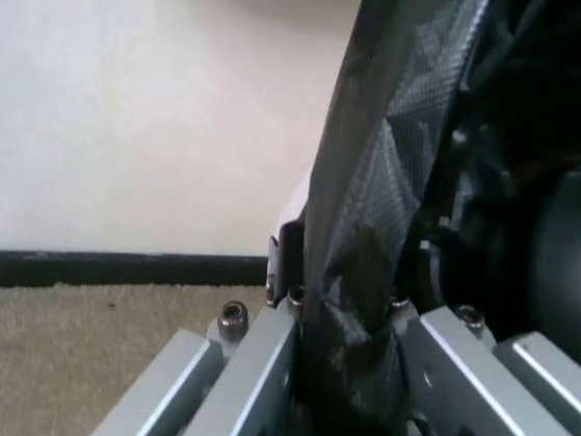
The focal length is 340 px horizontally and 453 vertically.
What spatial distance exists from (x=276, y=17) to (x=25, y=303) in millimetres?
455

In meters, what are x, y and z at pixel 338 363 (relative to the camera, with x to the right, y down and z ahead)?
(0.012, 0.027, 0.083)

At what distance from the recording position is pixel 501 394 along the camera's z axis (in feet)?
0.209

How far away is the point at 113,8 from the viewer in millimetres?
339

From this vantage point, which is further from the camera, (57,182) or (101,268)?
(101,268)

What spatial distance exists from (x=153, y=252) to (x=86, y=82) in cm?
22.2

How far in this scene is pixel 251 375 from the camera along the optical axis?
7.2 cm

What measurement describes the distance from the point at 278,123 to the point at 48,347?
38.5 cm

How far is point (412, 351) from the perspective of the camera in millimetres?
86

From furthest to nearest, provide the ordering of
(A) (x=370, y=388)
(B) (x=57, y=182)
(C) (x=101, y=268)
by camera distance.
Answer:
(C) (x=101, y=268) > (B) (x=57, y=182) > (A) (x=370, y=388)

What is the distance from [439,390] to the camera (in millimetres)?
77

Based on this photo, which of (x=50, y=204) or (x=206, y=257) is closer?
(x=50, y=204)

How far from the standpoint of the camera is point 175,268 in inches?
21.77

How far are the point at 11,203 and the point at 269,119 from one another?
0.334m

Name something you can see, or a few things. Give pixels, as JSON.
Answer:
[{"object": "bag", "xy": [403, 119]}]

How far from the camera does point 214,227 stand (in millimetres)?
534

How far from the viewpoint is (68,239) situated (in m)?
0.477

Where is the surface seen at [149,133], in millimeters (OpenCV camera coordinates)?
(-176, -79, 422)
